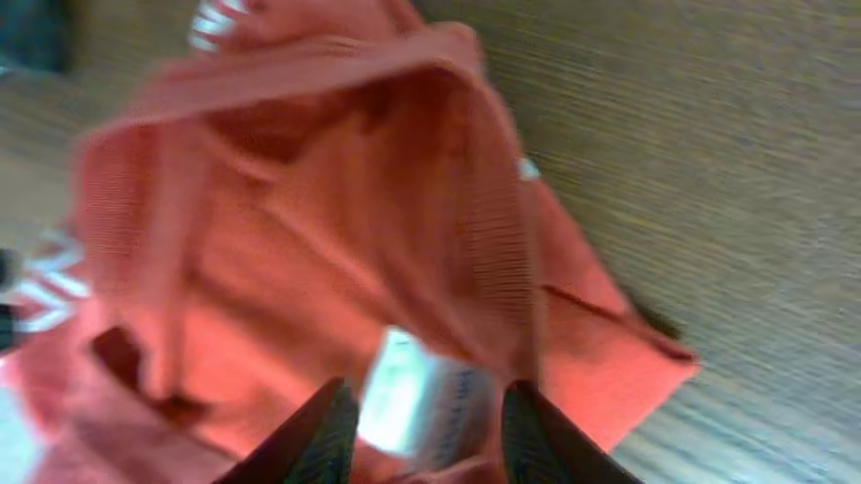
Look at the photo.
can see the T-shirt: Yes
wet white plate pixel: No wet white plate in view
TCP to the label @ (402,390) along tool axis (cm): 2.3
